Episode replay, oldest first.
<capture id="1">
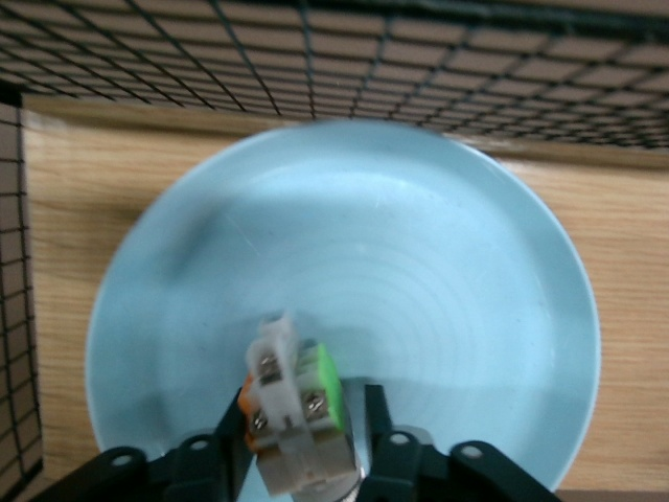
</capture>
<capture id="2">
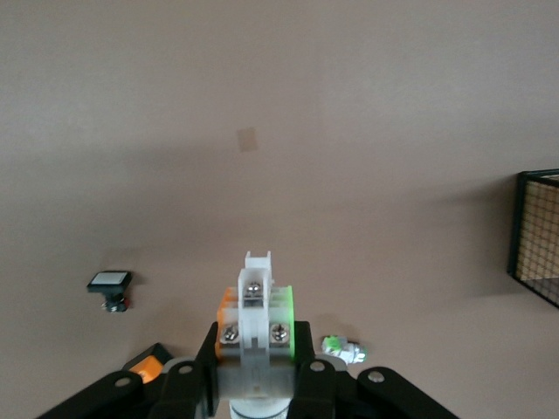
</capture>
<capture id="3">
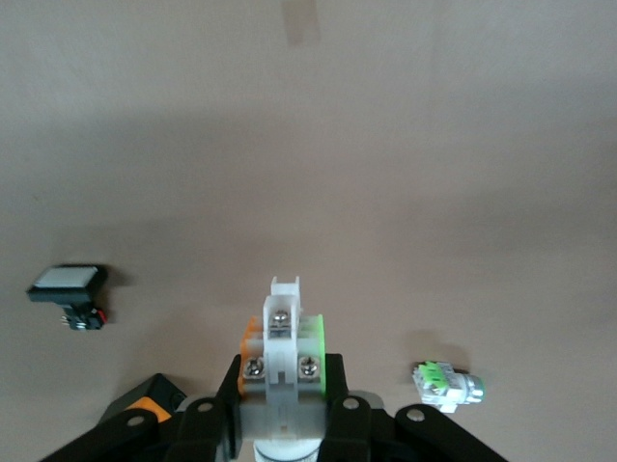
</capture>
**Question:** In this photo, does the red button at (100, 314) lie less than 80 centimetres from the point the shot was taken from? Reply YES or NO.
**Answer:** YES

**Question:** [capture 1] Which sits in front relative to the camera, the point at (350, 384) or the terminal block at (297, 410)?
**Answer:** terminal block at (297, 410)

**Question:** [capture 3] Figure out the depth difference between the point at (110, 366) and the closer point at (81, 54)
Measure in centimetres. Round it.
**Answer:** 11

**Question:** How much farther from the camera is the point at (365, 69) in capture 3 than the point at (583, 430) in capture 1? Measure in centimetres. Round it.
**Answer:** 11

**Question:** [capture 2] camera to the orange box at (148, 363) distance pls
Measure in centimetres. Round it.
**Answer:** 49

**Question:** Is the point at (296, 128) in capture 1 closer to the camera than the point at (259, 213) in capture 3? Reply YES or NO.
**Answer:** YES

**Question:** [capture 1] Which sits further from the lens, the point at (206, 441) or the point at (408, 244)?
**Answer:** point at (408, 244)

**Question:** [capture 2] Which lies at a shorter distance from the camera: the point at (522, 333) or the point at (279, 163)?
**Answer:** point at (279, 163)

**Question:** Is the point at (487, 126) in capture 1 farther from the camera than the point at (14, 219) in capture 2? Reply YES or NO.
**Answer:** NO

